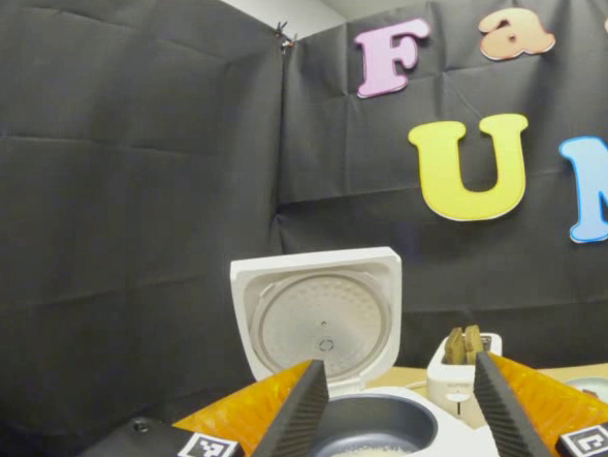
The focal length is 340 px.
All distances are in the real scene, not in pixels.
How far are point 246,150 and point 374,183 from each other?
49.9cm

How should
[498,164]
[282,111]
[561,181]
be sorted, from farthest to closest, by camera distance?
1. [282,111]
2. [498,164]
3. [561,181]

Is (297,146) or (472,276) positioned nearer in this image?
(472,276)

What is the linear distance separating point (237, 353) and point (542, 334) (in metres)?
0.945

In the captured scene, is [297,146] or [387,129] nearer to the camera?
[387,129]

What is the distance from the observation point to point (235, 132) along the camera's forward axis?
3.760 feet

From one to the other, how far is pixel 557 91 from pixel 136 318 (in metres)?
1.380

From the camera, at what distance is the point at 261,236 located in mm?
1194

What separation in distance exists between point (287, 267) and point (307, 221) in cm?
73.1

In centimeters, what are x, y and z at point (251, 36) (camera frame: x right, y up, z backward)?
(-29.3, 92.8, -121.0)

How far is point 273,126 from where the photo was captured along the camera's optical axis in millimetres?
1289

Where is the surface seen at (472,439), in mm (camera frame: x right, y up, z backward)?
(181, -304, -288)

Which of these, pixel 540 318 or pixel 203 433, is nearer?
pixel 203 433

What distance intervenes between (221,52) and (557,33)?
47.04 inches

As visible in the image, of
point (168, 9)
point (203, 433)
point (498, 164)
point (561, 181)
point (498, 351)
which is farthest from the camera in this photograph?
point (168, 9)

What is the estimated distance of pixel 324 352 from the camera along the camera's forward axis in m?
0.501

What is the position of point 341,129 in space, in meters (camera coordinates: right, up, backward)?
(0.119, 0.394, -1.111)

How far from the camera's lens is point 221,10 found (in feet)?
3.510

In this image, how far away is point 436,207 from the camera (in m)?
0.864

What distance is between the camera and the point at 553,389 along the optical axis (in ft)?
0.269

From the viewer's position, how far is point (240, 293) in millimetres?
451

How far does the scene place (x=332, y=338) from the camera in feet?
1.637

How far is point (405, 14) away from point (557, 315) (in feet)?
4.243
